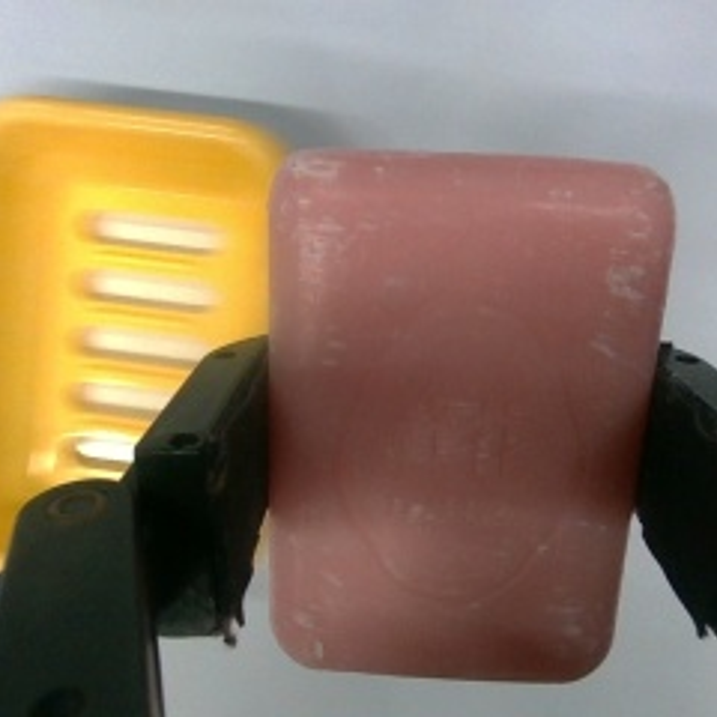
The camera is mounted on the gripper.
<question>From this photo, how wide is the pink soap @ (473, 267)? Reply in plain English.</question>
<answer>Maybe 4.6 centimetres.</answer>
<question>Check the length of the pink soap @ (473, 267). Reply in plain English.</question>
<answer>About 6.6 centimetres, I think.</answer>
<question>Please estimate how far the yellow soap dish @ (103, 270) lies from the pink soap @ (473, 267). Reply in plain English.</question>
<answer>The distance is about 15.3 centimetres.</answer>
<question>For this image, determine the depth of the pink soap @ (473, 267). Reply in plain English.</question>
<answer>Depth: 7.4 centimetres.</answer>
